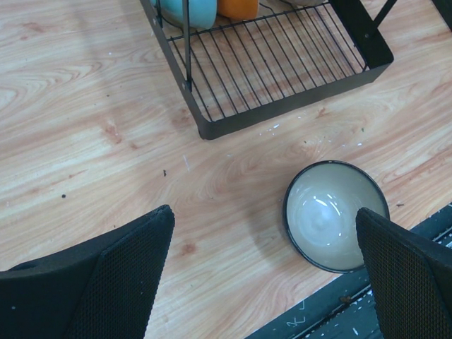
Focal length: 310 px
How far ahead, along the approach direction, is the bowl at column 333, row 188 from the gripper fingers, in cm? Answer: Estimated 14.6 cm.
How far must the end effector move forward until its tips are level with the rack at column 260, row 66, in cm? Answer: The rack is 32.6 cm ahead.
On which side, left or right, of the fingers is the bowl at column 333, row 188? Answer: Going by the photo, right.
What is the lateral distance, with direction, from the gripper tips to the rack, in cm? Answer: Close to 1.2 cm to the left.
